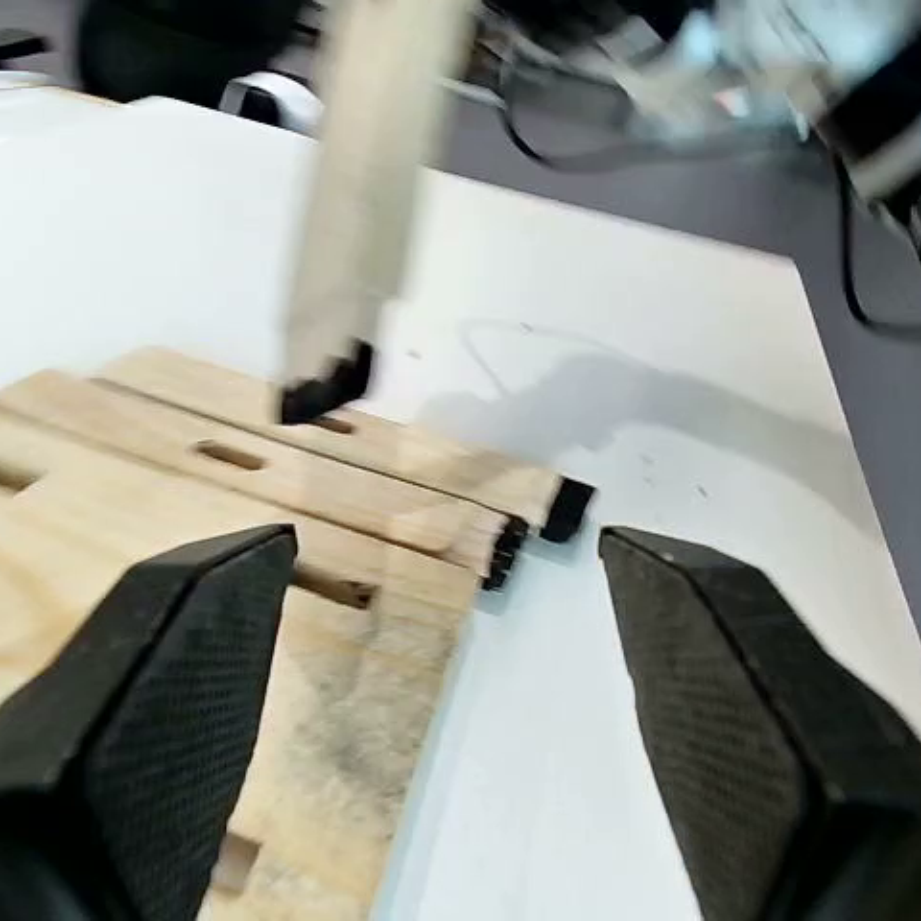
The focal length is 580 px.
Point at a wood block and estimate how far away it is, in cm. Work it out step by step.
Pixel: (413, 517)
Endpoints: (17, 383), (512, 551)
Size in pixels = sqrt((512 - 17)^2 + (551 - 383)^2) = 523 px
True size ≈ 22.9 cm
Distance from the camera = focal length * true size / size in pixels = 580 * 22.9 / 523 = 25.4 cm
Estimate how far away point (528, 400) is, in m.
0.348
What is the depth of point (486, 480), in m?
0.271
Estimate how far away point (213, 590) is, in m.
0.072
